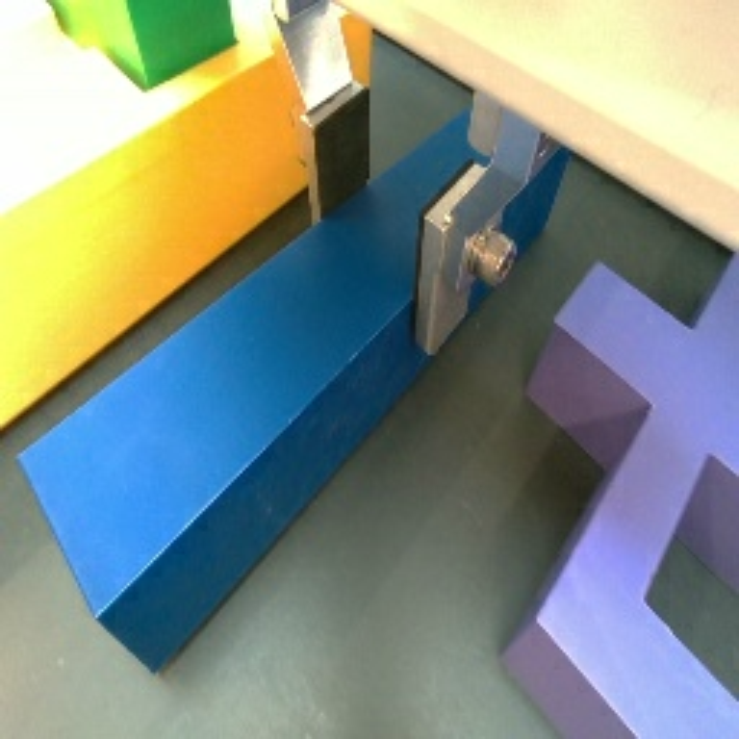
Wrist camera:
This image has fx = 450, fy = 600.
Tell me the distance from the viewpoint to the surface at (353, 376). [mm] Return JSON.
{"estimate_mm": 119}

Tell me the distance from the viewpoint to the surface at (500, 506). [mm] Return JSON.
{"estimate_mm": 143}

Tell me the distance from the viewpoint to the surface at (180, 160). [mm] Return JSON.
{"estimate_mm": 151}

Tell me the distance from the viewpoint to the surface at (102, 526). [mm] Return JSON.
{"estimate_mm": 91}

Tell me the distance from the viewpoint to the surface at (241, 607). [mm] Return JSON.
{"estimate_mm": 126}

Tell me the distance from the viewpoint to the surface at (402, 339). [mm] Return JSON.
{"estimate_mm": 133}

